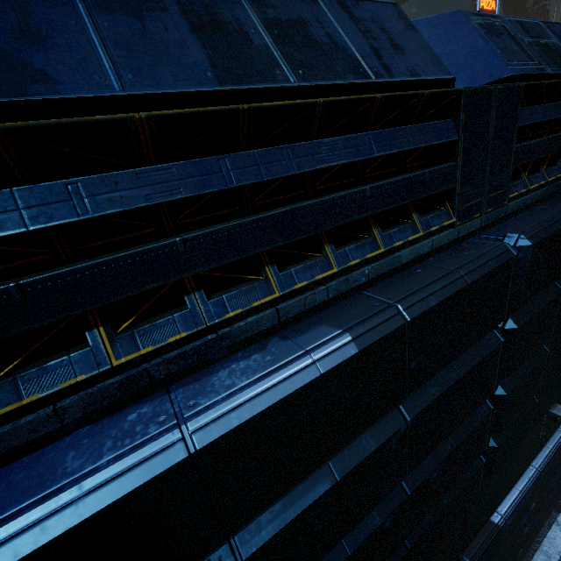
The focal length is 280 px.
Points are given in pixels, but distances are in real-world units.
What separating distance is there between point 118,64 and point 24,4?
0.46 meters

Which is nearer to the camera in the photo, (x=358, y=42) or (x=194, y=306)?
(x=194, y=306)

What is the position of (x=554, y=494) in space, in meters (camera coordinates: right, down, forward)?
(7.48, 5.85, 7.66)

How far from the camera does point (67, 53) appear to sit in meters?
1.23

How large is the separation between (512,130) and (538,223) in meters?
0.99

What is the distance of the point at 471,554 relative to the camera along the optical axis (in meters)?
5.09

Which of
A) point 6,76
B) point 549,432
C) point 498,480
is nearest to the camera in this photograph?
point 6,76

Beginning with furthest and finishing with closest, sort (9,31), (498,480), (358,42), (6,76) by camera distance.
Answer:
1. (498,480)
2. (358,42)
3. (9,31)
4. (6,76)

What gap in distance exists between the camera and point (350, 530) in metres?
2.21

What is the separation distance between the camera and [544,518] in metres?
7.82

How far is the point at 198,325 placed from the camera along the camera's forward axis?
1603 mm

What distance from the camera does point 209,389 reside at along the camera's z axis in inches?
59.2

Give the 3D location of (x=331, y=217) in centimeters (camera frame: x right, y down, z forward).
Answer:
(35, -43, 192)

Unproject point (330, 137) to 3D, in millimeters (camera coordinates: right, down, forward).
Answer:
(361, -1027, 2010)

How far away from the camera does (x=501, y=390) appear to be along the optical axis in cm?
342

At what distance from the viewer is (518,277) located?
9.29 ft

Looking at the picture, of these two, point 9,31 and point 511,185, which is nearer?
point 9,31

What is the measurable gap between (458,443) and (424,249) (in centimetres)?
214

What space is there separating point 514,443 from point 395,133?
483 cm

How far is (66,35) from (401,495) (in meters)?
3.97

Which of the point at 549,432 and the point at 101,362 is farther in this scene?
the point at 549,432

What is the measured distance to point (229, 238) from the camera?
1.58 metres

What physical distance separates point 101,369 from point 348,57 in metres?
2.45
